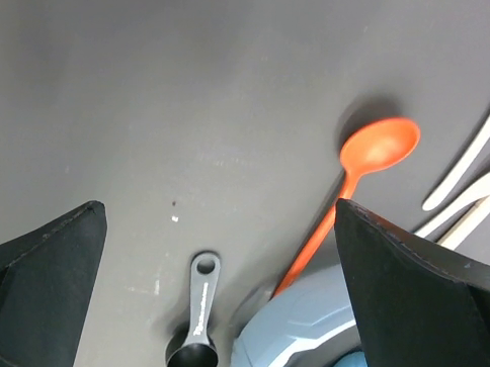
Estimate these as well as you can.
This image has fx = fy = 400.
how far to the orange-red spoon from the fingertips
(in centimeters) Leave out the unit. 11.5
